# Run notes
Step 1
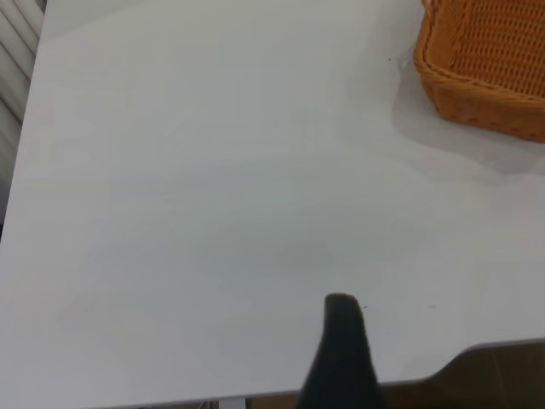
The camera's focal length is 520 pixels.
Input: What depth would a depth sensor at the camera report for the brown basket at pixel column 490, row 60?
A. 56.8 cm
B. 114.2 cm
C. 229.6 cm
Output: A
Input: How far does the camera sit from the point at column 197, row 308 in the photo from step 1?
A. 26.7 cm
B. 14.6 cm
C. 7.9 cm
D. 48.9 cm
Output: D
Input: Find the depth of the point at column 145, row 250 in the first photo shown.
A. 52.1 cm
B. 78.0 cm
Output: A
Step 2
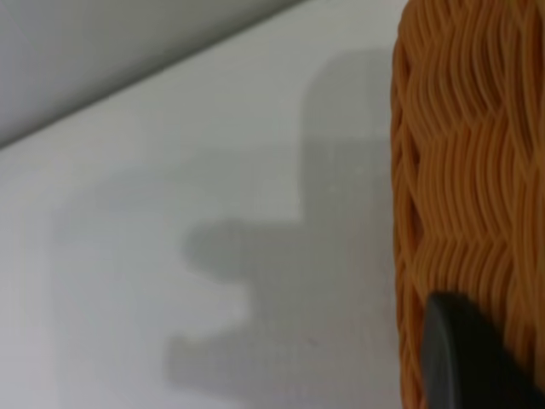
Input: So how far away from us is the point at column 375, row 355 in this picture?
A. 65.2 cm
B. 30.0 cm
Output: B
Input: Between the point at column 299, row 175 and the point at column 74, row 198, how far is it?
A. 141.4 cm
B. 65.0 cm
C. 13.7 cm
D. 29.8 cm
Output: C
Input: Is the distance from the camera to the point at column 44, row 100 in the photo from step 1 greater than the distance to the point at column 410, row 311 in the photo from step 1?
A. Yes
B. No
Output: A
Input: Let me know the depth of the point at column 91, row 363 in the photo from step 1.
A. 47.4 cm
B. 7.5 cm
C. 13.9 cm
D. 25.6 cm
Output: A
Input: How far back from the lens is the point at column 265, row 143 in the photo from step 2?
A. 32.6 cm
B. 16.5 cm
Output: A
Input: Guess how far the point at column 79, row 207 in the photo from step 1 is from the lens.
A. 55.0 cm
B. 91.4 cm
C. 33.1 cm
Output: A
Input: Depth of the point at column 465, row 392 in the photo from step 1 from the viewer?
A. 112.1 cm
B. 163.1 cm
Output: A
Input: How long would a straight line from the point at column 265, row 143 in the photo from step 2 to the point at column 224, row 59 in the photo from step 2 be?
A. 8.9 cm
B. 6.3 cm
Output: B
